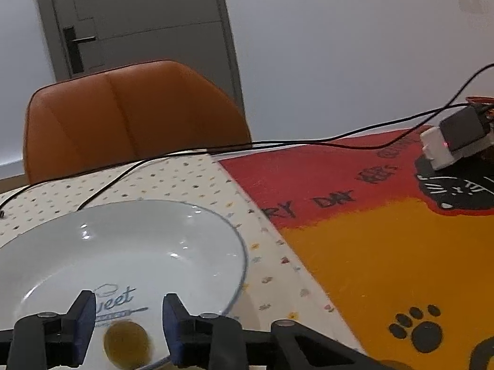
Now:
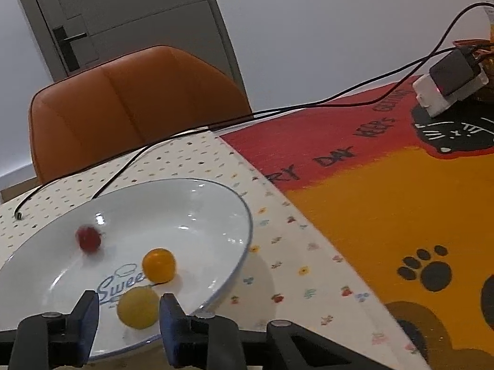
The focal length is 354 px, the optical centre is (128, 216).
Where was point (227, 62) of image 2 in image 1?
[231, 86]
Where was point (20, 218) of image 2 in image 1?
[2, 217]
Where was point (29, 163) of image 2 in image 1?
[19, 159]
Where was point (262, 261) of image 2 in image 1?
[250, 301]
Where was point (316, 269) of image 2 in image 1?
[304, 316]
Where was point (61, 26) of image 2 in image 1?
[72, 26]
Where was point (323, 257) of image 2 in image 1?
[314, 305]
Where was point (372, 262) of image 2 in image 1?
[364, 315]
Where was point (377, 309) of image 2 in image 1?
hidden
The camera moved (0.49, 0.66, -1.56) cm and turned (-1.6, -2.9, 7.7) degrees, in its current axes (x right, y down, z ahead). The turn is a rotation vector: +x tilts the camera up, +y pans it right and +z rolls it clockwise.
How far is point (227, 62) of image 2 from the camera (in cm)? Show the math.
In image 1: (231, 86)
Lens distortion: too large to triangulate
Estimated depth ≈ 157.7 cm
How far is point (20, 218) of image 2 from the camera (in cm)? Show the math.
In image 1: (2, 217)
Lens distortion: too large to triangulate
Estimated depth ≈ 49.0 cm
